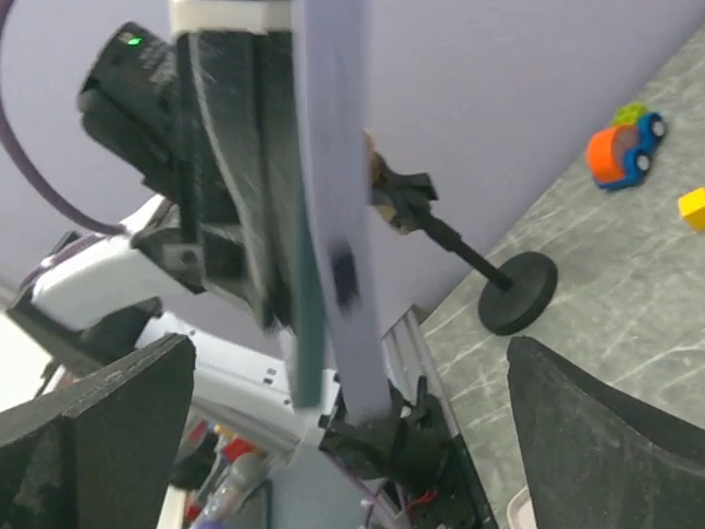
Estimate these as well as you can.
Estimate the camera's range to point (463, 456). I need it in centimetres. Leave out the unit.
61
how far point (36, 8) from point (113, 388)
I need it in centimetres. Leave out the unit.
72
Identify the one closer to the camera: point (429, 371) or point (113, 388).
point (113, 388)
the camera and point (454, 3) less than 30 cm apart?
no
Compare point (36, 8) with point (132, 285): which one is closer to the camera?
point (132, 285)
What is the distance between the camera and point (663, 68) in centimetres? Leave out the unit.
73
Point (132, 285) is how far from point (463, 456) in centimetres? Leave out the unit.
37
